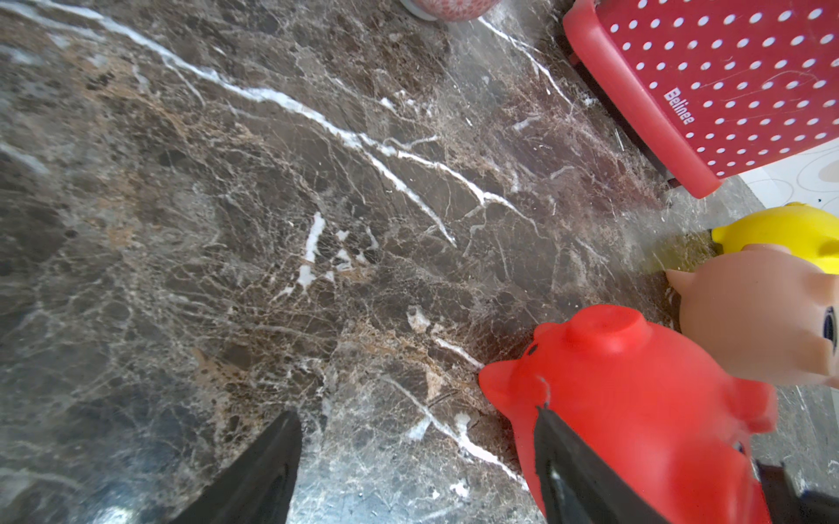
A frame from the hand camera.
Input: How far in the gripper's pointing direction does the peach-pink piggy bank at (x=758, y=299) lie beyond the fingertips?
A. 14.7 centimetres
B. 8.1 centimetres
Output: A.
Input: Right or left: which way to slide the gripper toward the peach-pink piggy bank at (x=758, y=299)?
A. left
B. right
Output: B.
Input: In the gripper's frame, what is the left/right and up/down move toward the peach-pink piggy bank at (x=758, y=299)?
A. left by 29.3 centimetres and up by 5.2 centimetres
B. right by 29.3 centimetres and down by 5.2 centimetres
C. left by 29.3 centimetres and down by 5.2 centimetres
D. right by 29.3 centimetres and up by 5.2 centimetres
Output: B.
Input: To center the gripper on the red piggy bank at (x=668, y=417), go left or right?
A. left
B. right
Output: B.
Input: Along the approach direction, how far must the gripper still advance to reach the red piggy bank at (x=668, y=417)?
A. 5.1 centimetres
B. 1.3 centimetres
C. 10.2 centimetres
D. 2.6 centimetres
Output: B.
